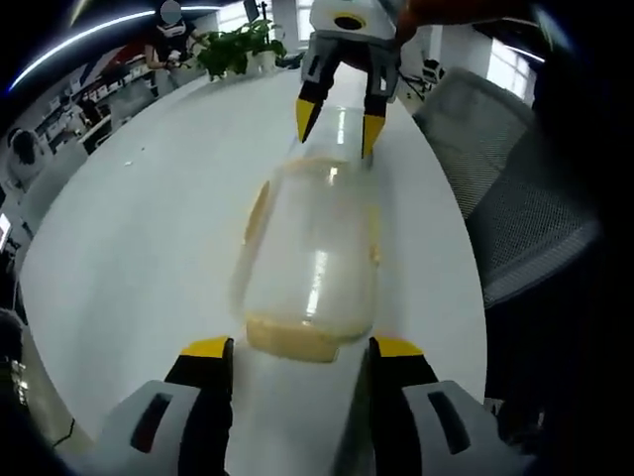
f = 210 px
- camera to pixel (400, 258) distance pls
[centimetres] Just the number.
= 16.8
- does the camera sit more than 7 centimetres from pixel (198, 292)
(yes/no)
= yes
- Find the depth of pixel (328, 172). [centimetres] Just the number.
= 23.4
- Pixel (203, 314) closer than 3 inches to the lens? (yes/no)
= no
